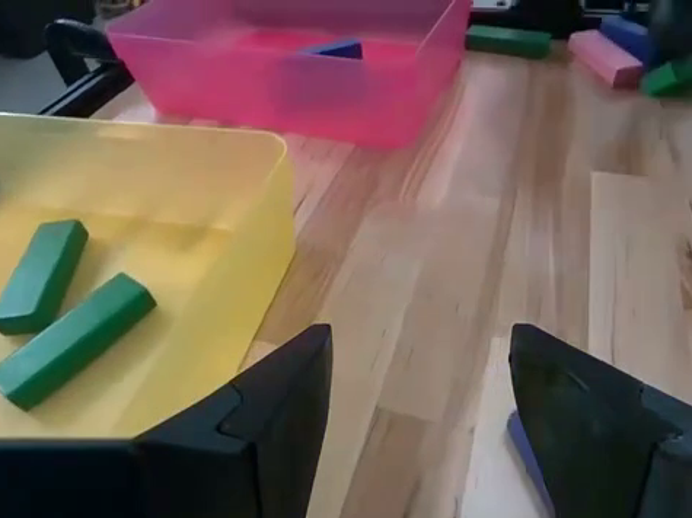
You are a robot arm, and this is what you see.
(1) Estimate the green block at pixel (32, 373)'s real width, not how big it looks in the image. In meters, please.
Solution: 0.026 m.
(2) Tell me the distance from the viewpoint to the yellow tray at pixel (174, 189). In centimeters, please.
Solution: 28.3 cm.
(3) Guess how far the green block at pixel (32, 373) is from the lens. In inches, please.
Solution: 8.4 in.
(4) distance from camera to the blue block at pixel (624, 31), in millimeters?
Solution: 392 mm.
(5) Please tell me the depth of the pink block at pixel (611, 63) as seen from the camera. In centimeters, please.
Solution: 37.1 cm.
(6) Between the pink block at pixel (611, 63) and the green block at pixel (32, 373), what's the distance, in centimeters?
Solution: 43.0 cm.
